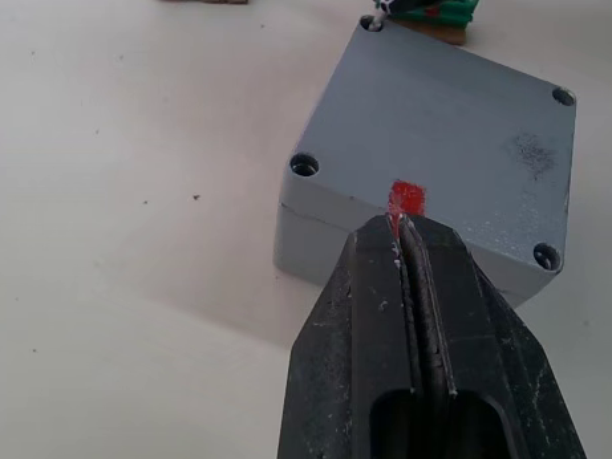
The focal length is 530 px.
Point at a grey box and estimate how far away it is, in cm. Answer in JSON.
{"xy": [416, 110], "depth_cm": 15.2}
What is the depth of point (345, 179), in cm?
13.4
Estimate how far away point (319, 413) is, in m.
0.057
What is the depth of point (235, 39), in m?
0.233
